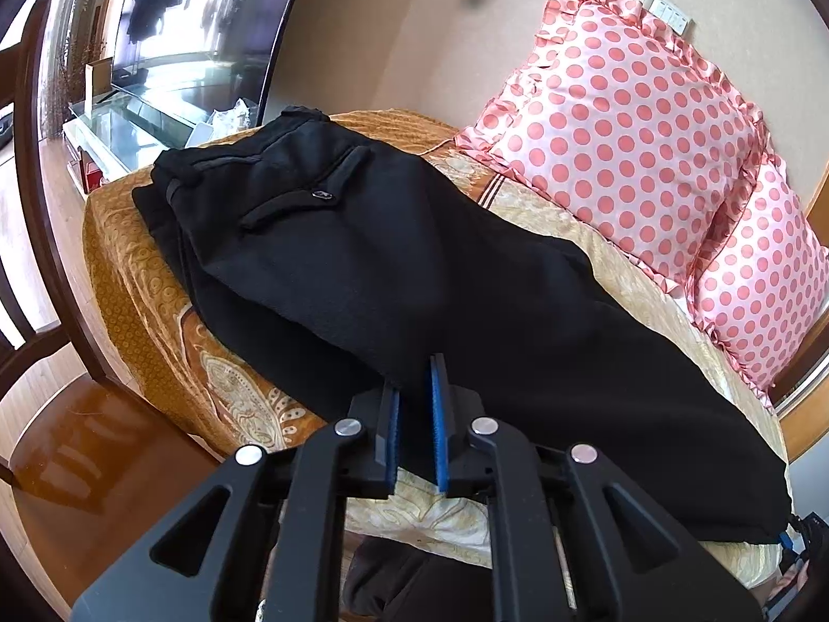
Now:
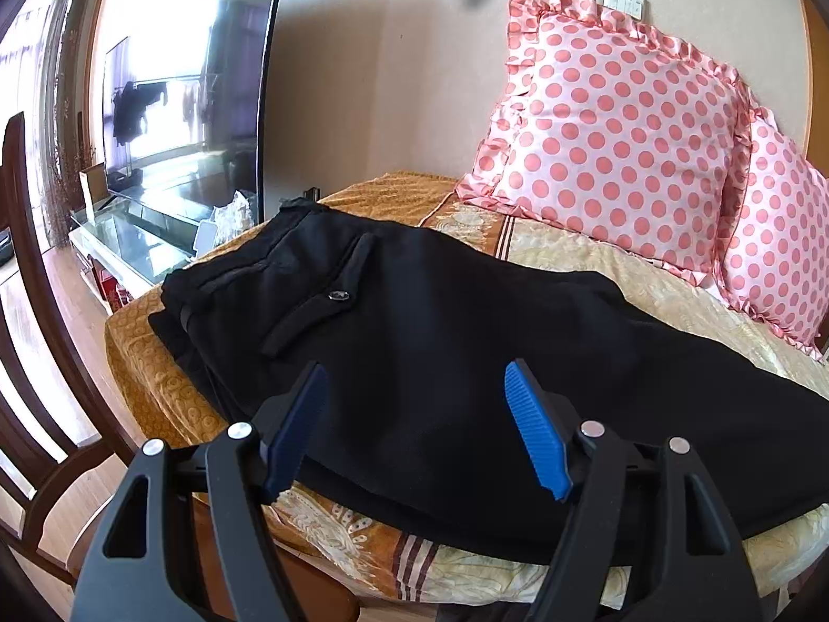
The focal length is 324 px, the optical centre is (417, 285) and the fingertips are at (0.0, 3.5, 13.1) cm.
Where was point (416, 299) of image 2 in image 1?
[396, 213]
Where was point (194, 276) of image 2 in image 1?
[188, 156]
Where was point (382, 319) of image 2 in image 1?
[359, 223]
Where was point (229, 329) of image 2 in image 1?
[213, 204]
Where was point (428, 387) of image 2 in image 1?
[391, 293]
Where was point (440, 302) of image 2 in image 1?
[419, 222]
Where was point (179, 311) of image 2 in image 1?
[166, 185]
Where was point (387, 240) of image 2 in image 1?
[379, 156]
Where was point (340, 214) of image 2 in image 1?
[339, 127]
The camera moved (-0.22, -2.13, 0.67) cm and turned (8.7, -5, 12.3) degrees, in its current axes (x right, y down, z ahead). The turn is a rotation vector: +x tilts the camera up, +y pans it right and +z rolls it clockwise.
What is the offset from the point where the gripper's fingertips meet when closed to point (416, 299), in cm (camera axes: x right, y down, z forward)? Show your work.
In image 1: (396, 213)
Lens distortion: small
With the camera's turn undone = (396, 213) rotated by (-8.7, 5, -12.3) degrees = (415, 266)
Shift in y = 266 - 299 = -33 px
Pixels from centre = 266 - 285 = -19 px
Depth = (focal length · move down - pixels from centre · move ahead) / shift = (324 · (-2.13) - (-19) · 0.67) / (-33) = (-690.12 - (-12.73)) / (-33) = -677.39 / (-33) = 20.5 cm
Right of the camera = (x - centre x) · depth / focal length = (416 - 417) · 20.5 / 324 = -0.1 cm
Down from the camera = (y - centre y) · depth / focal length = (299 - 285) · 20.5 / 324 = 0.9 cm
Offset = (right, down, depth) - fingertips = (-0.1, 0.9, 20.5) - (0.0, 3.5, 13.1) = (-0.1, -2.6, 7.4) cm
Would the fingertips close on that exact spot? no
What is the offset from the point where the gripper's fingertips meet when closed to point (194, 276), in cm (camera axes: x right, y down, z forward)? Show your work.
In image 1: (188, 156)
Lens distortion: too large to triangulate
Estimated depth ≈ 18.3 cm
Right of the camera ≈ -15.2 cm
Down from the camera ≈ -0.6 cm
Offset = (right, down, depth) - fingertips = (-15.2, -0.6, 18.3) - (0.0, 3.5, 13.1) = (-15.2, -4.1, 5.2) cm
Would the fingertips close on that exact spot? no
